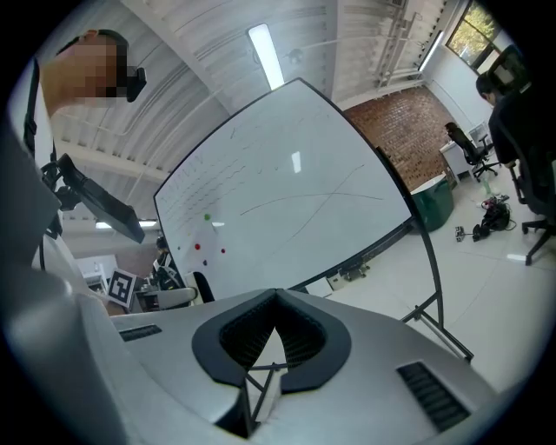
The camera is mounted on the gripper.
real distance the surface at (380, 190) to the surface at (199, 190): 32.5 inches
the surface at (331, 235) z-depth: 18.4 inches
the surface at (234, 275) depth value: 22.1 inches
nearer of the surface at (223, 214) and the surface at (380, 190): the surface at (380, 190)
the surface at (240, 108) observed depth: 57.3 inches
